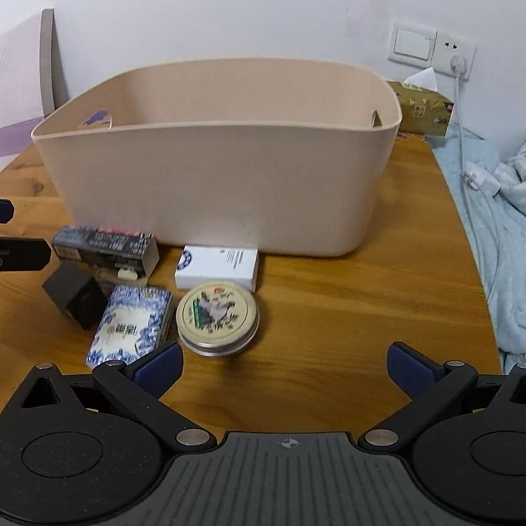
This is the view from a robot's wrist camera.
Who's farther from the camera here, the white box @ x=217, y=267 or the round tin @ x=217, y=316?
the white box
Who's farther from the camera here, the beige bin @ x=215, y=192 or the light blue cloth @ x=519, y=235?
the light blue cloth
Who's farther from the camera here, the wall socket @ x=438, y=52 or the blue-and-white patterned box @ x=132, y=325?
the wall socket
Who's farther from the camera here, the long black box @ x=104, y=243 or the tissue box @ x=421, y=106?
the tissue box
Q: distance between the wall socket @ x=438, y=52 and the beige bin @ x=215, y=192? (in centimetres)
56.3 centimetres
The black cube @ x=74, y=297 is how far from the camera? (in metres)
0.187 metres
